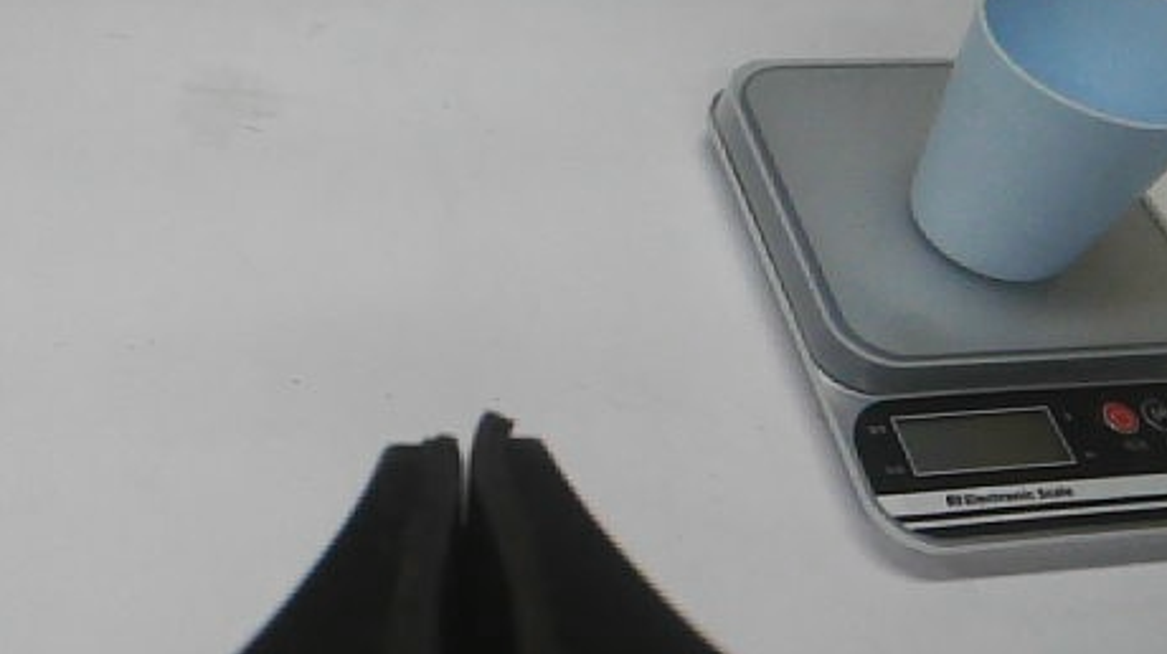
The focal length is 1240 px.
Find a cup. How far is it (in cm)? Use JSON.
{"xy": [1082, 51], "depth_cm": 40.5}
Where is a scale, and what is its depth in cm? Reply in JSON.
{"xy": [1076, 404], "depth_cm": 40.3}
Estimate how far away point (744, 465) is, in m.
0.40
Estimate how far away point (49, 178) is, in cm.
45.0
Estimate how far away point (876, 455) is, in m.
0.38
